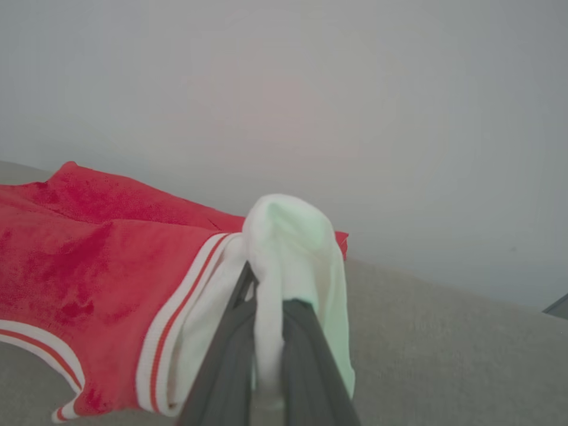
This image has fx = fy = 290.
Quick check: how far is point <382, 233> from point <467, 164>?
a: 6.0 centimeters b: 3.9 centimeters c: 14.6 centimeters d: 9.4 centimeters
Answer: c: 14.6 centimeters
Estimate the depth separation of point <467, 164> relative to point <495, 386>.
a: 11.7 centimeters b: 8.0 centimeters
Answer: a: 11.7 centimeters
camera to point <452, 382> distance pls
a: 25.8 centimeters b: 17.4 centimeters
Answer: a: 25.8 centimeters
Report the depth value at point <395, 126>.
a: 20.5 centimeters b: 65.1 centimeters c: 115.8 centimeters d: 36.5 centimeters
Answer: d: 36.5 centimeters
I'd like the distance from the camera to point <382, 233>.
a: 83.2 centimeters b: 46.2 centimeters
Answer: b: 46.2 centimeters
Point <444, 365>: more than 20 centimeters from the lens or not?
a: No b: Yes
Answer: b: Yes
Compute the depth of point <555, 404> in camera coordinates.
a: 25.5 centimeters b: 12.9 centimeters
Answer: a: 25.5 centimeters
